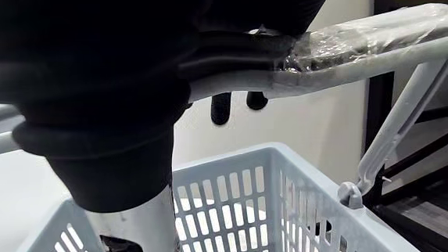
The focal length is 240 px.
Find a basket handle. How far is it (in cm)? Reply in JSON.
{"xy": [428, 75], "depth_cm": 9.1}
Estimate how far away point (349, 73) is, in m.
0.076
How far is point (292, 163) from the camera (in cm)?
22.6
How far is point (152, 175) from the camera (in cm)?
6.9
